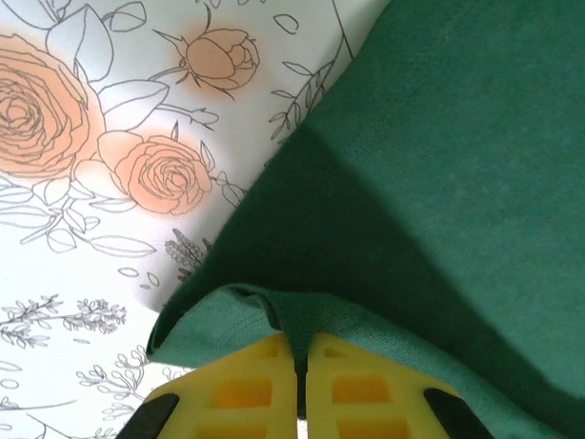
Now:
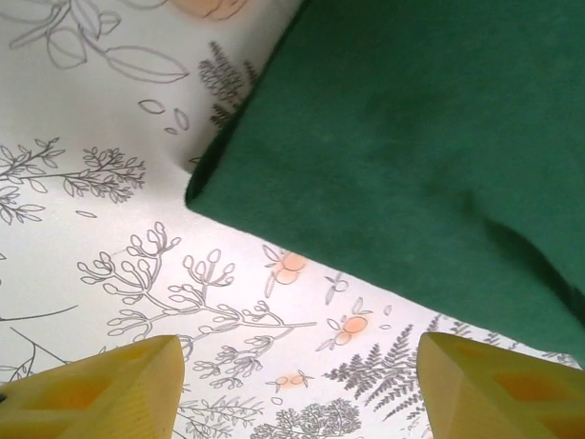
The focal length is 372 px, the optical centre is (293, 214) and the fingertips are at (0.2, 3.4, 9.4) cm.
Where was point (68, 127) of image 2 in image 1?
[64, 287]
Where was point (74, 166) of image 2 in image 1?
[71, 311]
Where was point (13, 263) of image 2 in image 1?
[27, 372]
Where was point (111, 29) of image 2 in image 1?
[94, 226]
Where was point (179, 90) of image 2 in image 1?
[150, 261]
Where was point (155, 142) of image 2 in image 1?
[133, 294]
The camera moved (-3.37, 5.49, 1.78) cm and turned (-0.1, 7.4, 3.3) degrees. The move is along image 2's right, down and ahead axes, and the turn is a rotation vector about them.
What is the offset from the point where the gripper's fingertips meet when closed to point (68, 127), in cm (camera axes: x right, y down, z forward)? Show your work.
Same point in image 1: (64, 287)
Lens distortion: small
With the camera's turn undone = (64, 287) rotated by (0.1, -7.4, -3.3) degrees = (-3, 309)
Disparity in y = 309 − 127 = 182 px
Pixels from centre = 309 − 214 = 95 px
Depth = (focal length × move down − pixels from centre × move ahead) ÷ disparity = (372 × 5.49 − 95 × 1.78) ÷ 182 = (2042.28 − 169.1) ÷ 182 = 1873.18 ÷ 182 = 10.3 cm
Right of the camera = (x − centre x) × depth ÷ focal length = (68 − 293) × 10.3 ÷ 372 = -6.2 cm
Down from the camera = (y − centre y) × depth ÷ focal length = (127 − 214) × 10.3 ÷ 372 = -2.4 cm
Offset = (right, down, depth) − fingertips = (-6.2, -2.4, 10.3) − (0.2, 3.4, 9.4) = (-6.4, -5.8, 0.9) cm
Between the fingers? no
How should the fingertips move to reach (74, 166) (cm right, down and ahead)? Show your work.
Same point in image 1: (71, 311)
Lens distortion: small
With the camera's turn undone = (71, 311) rotated by (0.1, -7.4, -3.3) degrees = (7, 334)
Disparity in y = 334 − 166 = 168 px
Pixels from centre = 334 − 214 = 120 px
Depth = (focal length × move down − pixels from centre × move ahead) ÷ disparity = (372 × 5.49 − 120 × 1.78) ÷ 168 = (2042.28 − 213.6) ÷ 168 = 1828.68 ÷ 168 = 10.9 cm
Right of the camera = (x − centre x) × depth ÷ focal length = (74 − 293) × 10.9 ÷ 372 = -6.4 cm
Down from the camera = (y − centre y) × depth ÷ focal length = (166 − 214) × 10.9 ÷ 372 = -1.4 cm
Offset = (right, down, depth) − fingertips = (-6.4, -1.4, 10.9) − (0.2, 3.4, 9.4) = (-6.6, -4.8, 1.5) cm
Between the fingers? no
